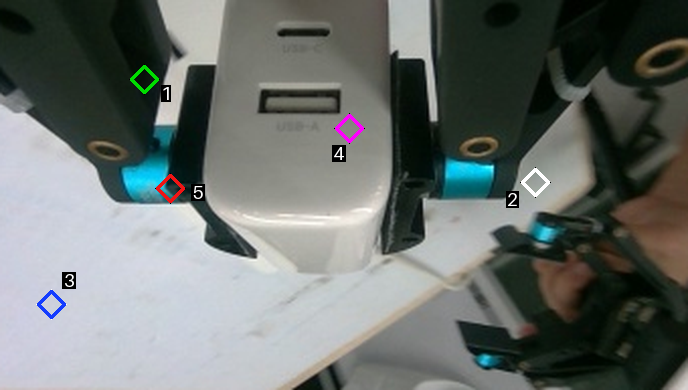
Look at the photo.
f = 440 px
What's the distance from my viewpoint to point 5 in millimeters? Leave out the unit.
86
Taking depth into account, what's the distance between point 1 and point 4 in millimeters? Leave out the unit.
36
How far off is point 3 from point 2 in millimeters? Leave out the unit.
439
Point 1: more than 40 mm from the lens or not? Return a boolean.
True
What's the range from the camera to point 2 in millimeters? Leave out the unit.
460
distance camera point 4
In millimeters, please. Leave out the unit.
79
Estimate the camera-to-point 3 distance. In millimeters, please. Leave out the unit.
298
